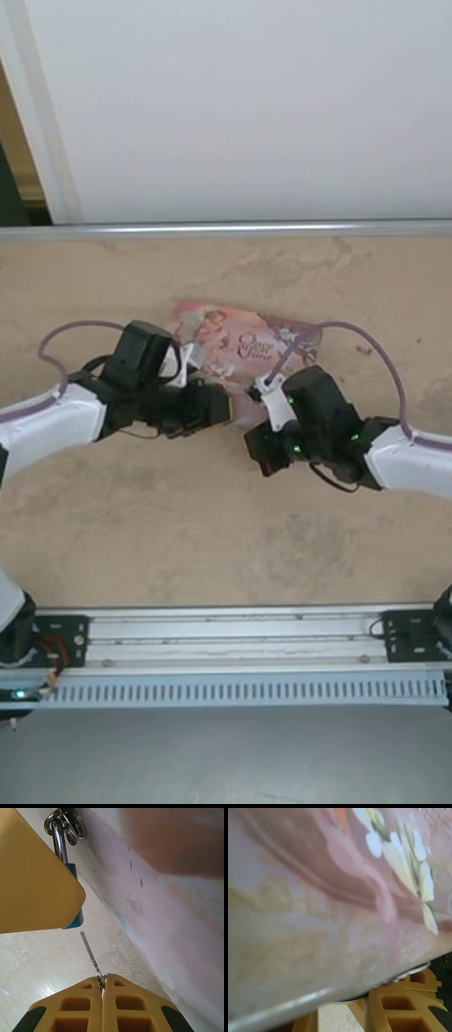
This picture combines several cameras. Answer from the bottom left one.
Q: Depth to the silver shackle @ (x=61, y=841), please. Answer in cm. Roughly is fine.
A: Approx. 7 cm
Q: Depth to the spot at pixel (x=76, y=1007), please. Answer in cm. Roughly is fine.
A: Approx. 7 cm
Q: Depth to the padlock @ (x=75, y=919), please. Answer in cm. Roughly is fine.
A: Approx. 7 cm
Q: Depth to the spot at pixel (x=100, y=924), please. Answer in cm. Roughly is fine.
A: Approx. 17 cm
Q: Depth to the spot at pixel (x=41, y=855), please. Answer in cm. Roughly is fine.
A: Approx. 5 cm
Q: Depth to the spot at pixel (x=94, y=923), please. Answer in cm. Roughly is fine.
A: Approx. 17 cm
